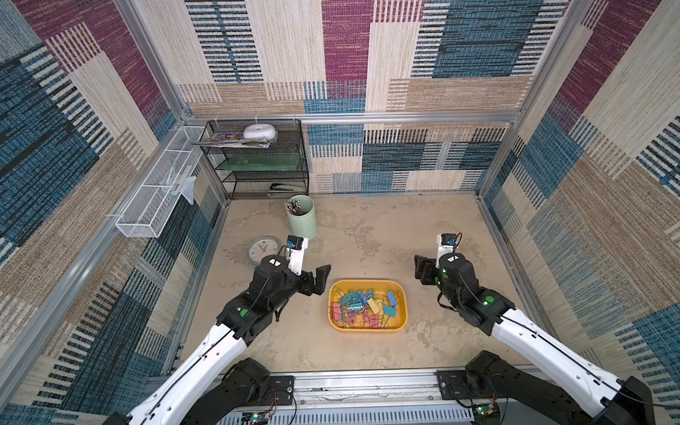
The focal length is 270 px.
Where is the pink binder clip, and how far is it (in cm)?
(337, 310), 86.6 cm
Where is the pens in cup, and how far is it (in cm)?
(293, 207), 95.5 cm
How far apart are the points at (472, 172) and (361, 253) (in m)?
0.625
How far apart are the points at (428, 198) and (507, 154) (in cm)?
34.8
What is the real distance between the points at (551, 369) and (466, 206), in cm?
82.7
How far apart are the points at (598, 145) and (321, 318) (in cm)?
91.2
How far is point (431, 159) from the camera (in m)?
1.139
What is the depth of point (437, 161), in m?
1.149
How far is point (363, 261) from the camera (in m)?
1.016
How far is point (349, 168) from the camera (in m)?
1.162
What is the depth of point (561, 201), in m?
0.816
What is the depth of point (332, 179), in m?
1.203
